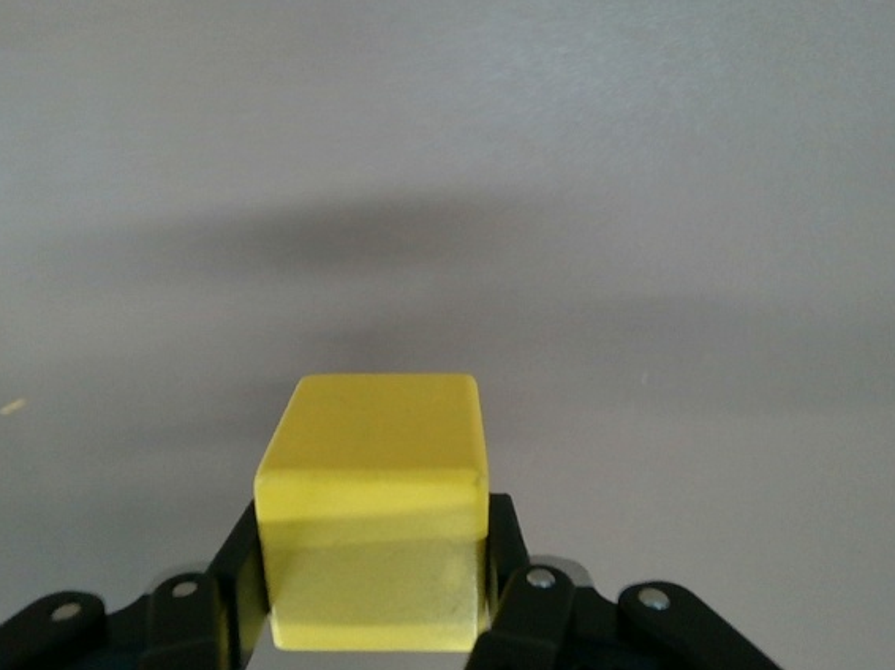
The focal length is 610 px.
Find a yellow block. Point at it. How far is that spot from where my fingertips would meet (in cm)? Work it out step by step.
Where the fingertips would meet: pixel (379, 525), depth ~ 16.4 cm
Yellow block: pixel (372, 490), depth ~ 13.3 cm
Ahead = object depth - fingertip depth = 13.3 - 16.4 = -3.1 cm
Right of the fingertips ~ 0.1 cm
Down from the fingertips ~ -1.9 cm
Straight-line distance = sqrt(ahead**2 + right**2 + down**2) = sqrt((-3.1)**2 + 0.1**2 + (-1.9)**2) = 3.6 cm
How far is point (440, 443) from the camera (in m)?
0.14
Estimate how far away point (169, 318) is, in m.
0.30
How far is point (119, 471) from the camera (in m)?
0.32
